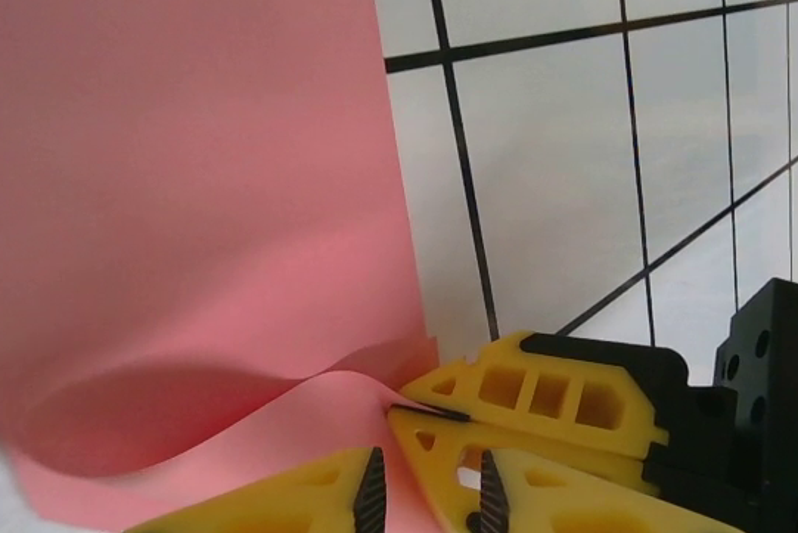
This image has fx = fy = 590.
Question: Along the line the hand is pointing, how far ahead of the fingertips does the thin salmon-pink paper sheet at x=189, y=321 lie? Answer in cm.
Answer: 3.1 cm.

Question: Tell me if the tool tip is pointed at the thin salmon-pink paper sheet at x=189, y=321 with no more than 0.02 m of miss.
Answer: Nope.

